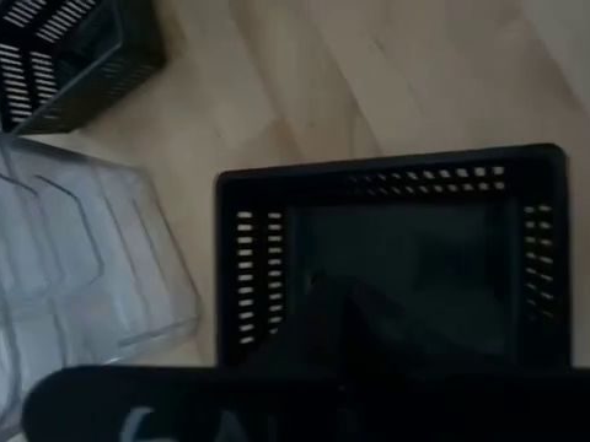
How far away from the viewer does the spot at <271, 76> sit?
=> Roughly 30.1 cm
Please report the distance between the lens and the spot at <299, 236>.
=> Roughly 27.5 cm
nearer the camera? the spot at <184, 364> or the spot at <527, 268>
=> The spot at <527, 268>
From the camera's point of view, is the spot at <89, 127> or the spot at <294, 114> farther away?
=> The spot at <89, 127>
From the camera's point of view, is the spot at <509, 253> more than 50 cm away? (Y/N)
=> N
